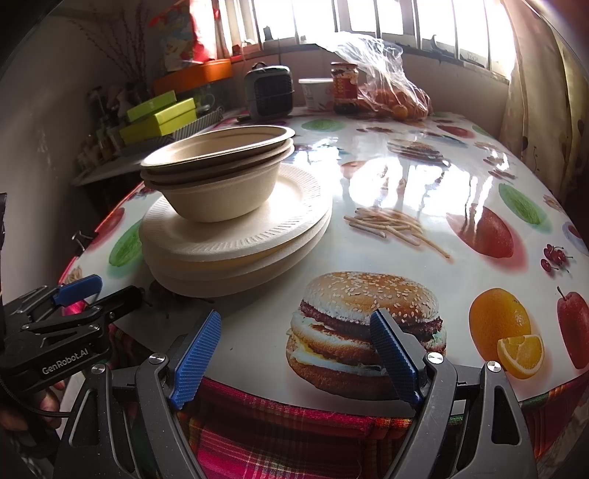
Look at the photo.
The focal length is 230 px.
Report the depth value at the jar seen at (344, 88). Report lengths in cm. 41.7
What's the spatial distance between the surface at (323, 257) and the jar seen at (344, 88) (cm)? 46.7
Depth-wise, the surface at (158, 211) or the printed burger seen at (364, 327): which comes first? printed burger seen at (364, 327)
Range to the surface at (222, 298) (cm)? 14.8
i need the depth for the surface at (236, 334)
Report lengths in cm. 12.9
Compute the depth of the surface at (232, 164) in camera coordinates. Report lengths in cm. 12.5
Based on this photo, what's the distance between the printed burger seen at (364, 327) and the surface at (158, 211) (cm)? 20.1
